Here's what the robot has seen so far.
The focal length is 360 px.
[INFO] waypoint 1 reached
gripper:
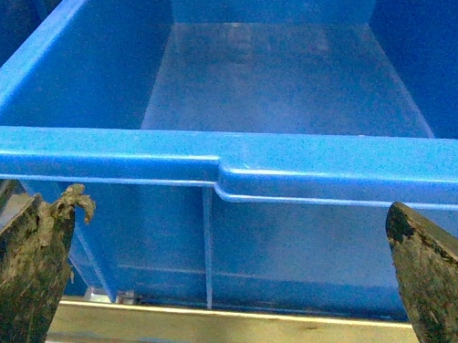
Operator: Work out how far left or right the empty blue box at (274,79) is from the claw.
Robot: 8.7 cm right
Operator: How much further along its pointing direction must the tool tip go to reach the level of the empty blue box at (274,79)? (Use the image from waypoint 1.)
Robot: 36.9 cm
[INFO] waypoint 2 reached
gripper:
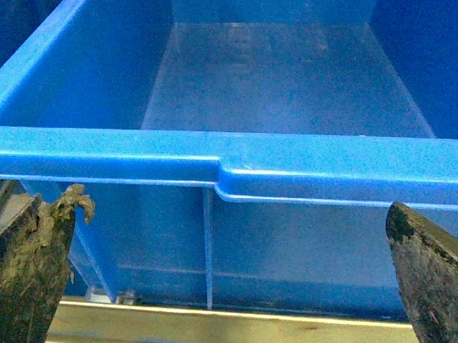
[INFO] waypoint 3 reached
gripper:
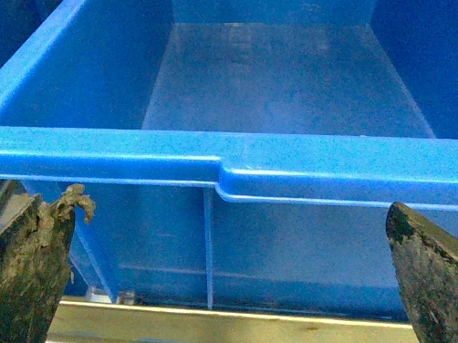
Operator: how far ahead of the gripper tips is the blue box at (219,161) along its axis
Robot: 3.2 cm
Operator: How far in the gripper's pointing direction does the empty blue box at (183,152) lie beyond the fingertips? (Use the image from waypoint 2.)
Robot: 3.4 cm
